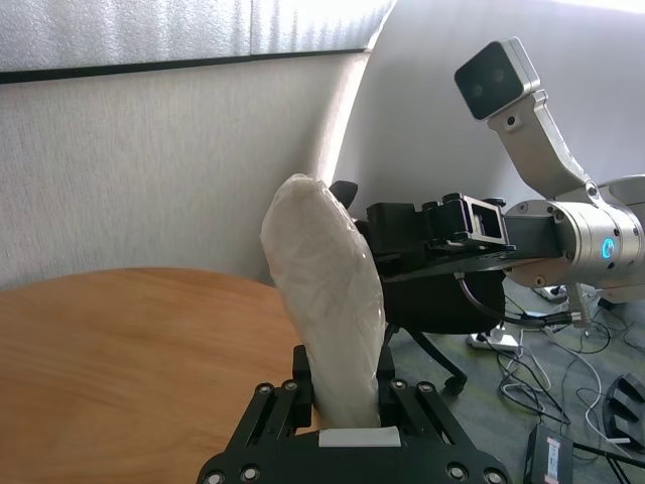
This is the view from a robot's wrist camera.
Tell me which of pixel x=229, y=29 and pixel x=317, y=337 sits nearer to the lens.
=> Pixel x=317, y=337 is closer.
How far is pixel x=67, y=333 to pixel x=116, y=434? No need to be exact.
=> About 0.15 m, straight-line.
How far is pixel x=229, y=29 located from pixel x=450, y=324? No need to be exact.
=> Roughly 0.87 m.
